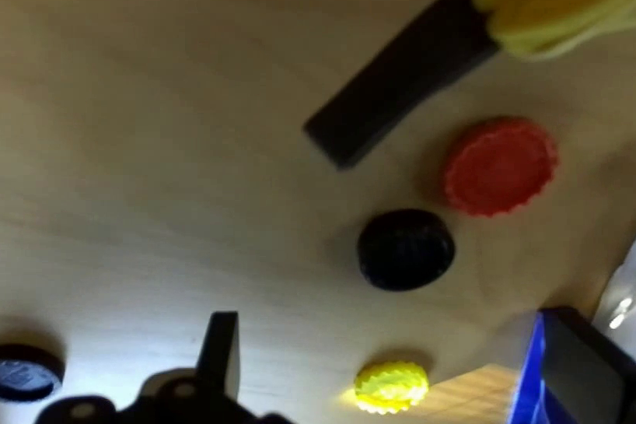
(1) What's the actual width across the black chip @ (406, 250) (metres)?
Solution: 0.030 metres.
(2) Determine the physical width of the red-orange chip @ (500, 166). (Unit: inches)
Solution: 1.3 inches.
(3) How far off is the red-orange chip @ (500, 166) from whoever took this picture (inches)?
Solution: 6.4 inches.
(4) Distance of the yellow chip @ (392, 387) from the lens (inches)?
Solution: 9.5 inches.
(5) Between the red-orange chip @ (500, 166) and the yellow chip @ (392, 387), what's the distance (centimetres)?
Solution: 11.4 centimetres.
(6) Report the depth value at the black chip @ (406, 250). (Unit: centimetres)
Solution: 18.1 centimetres.
